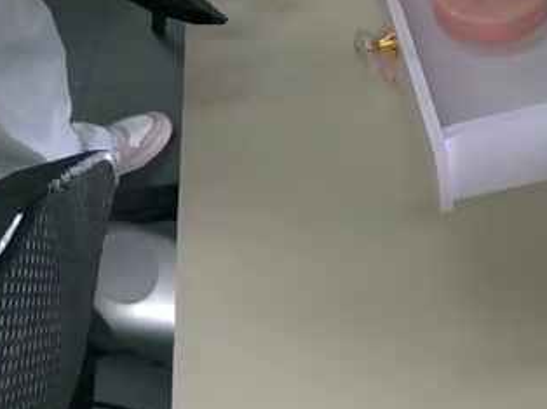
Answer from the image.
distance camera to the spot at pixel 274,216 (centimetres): 38
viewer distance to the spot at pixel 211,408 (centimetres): 34
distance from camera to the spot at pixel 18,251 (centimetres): 7
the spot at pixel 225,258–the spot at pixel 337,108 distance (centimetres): 11
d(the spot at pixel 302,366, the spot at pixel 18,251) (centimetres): 28
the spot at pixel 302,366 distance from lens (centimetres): 34
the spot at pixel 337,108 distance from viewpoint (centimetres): 41
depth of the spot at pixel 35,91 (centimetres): 99
